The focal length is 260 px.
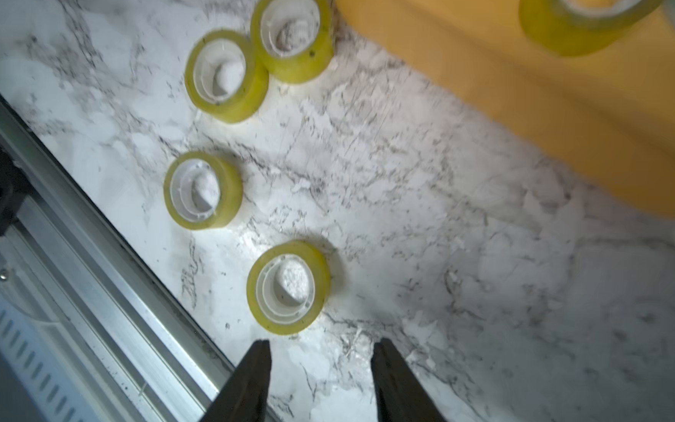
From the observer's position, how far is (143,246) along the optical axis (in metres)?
0.178

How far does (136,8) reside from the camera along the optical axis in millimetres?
187

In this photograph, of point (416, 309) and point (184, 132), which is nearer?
point (416, 309)

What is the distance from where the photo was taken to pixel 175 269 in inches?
6.79

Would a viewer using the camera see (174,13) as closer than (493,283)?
No

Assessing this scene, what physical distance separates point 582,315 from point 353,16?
194mm

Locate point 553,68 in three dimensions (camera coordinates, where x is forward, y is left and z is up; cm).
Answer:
(13.8, -11.0, 6.8)

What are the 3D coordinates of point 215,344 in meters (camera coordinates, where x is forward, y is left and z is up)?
(0.166, 0.082, -0.083)

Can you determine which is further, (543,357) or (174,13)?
(174,13)

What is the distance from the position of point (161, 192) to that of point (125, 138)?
50 mm

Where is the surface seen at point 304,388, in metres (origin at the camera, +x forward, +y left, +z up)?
(0.155, 0.020, -0.101)

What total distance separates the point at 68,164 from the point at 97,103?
0.051 meters

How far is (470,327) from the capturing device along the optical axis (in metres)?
0.142

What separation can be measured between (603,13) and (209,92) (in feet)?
0.661

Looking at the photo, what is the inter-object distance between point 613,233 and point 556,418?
0.090m

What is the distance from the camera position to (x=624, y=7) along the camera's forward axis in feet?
0.385

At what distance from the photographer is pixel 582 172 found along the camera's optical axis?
13.5 cm

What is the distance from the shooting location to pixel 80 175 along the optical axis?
0.622 feet

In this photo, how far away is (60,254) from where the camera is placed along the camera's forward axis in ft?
0.624

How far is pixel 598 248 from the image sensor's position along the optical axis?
0.134 meters

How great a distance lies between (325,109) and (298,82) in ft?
0.077
